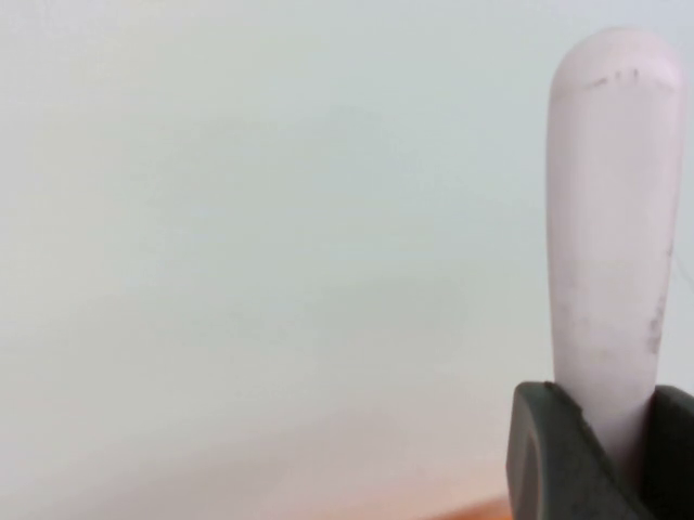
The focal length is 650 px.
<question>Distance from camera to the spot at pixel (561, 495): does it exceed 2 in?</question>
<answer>Yep.</answer>
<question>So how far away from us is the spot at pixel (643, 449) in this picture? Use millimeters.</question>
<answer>About 108 mm.</answer>
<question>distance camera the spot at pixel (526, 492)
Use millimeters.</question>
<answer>About 99 mm.</answer>
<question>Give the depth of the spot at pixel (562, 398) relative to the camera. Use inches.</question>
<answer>About 4.1 in.</answer>
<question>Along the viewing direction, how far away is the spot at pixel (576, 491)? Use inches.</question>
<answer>About 3.0 in.</answer>
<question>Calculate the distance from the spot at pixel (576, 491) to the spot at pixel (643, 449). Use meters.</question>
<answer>About 0.038 m.</answer>
